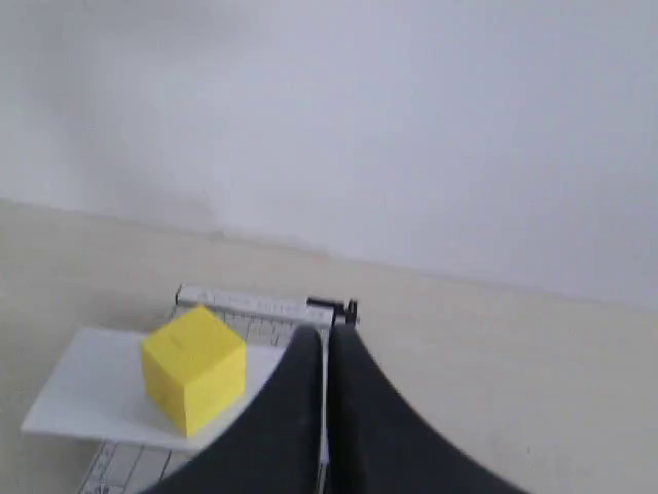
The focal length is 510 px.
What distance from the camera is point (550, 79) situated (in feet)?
1.63

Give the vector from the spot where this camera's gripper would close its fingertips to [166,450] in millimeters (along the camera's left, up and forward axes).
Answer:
(126, -145, 280)

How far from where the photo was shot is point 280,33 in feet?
1.68

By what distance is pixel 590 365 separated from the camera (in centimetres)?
55.8

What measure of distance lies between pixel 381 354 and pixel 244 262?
214 millimetres

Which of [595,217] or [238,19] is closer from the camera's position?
[238,19]

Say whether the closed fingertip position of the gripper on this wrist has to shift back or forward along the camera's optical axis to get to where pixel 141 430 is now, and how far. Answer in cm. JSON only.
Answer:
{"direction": "forward", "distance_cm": 29.1}

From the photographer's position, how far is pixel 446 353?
0.55 m

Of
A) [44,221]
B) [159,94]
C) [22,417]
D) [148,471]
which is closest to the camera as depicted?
[148,471]

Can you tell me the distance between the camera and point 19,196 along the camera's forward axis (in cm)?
69.3

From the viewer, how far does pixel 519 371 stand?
54.4 centimetres

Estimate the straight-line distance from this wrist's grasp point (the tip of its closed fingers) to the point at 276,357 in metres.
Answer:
0.38

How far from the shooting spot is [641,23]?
1.500 ft

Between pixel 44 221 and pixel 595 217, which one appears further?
pixel 44 221

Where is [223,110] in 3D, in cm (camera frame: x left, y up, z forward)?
(11.7, 12.8, 57.2)

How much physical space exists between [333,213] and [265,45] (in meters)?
0.21

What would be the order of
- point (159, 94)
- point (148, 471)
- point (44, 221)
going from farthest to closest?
point (44, 221)
point (159, 94)
point (148, 471)

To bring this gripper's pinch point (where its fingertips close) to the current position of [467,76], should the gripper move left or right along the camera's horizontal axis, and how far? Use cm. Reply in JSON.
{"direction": "right", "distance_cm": 14.0}

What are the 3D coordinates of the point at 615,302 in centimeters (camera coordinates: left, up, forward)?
(-35.7, -9.6, 63.5)

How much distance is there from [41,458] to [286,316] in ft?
0.78

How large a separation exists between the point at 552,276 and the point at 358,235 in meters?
0.24

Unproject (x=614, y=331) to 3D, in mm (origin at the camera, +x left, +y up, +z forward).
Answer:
(-339, -127, 605)

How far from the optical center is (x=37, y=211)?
69.6 cm

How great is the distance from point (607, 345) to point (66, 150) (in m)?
0.69

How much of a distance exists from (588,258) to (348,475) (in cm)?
61.6

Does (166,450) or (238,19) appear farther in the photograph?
(238,19)

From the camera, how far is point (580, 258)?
23.97 inches
